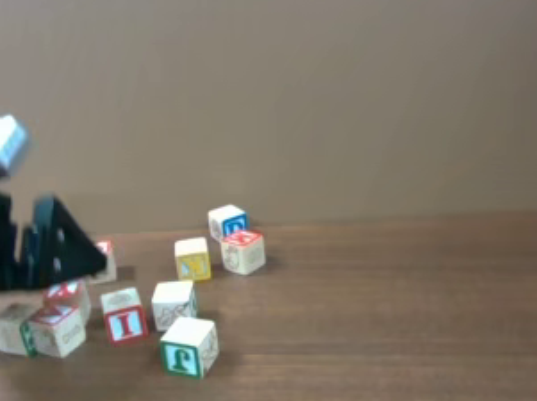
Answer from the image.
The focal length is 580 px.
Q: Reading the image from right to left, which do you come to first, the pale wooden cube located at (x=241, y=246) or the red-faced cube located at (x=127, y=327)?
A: The pale wooden cube.
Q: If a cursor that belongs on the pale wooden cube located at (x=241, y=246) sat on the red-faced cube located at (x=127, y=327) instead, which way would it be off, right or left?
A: Left.
